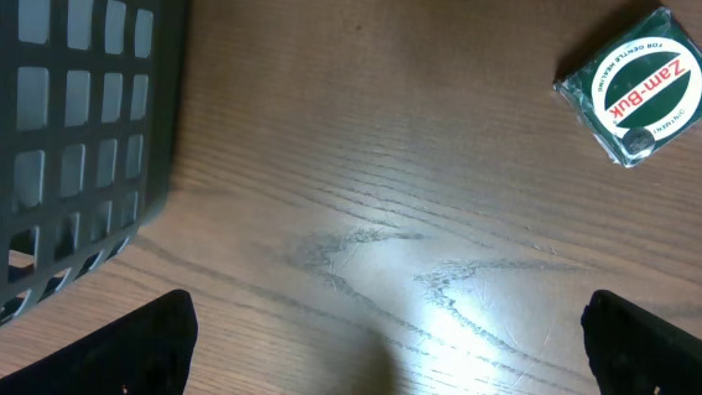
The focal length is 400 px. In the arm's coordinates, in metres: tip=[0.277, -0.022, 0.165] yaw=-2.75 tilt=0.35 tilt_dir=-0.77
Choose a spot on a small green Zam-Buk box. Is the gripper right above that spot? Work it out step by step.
Small green Zam-Buk box: pixel (643, 92)
Spot straight below the gripper: (422, 186)
Error right in the picture: about 0.120 m
Error up in the picture: about 0.061 m
Picture right, in the arm's axes = (cos(yaw), sin(yaw)) = (cos(-2.75), sin(-2.75)) = (-0.924, -0.382)
Picture up, in the arm's axes = (-sin(yaw), cos(yaw)) = (0.382, -0.924)
Move = error right * picture right + error up * picture up = 0.120 * (-0.924, -0.382) + 0.061 * (0.382, -0.924) = (-0.088, -0.102) m
New position = tip + move = (0.277, -0.022) + (-0.088, -0.102) = (0.189, -0.124) m
Length of the move = sqrt((-0.088)^2 + (-0.102)^2) = 0.135 m
Lined up (within 0.02 m)? 0.135 >= 0.02, so no
